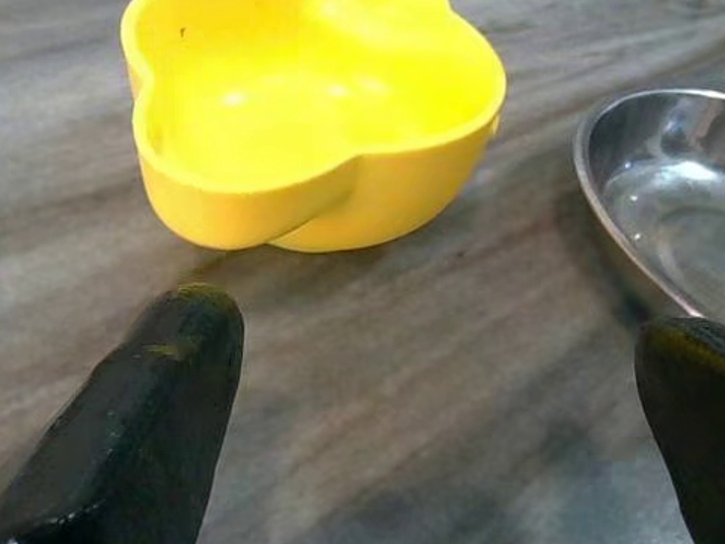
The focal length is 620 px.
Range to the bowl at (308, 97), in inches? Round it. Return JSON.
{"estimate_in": 9}
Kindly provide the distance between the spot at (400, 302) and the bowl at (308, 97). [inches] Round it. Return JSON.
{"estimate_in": 3}
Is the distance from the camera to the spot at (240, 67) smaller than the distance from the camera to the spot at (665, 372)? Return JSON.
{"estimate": false}
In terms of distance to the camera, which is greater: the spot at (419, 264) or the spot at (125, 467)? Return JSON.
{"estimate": "spot at (419, 264)"}
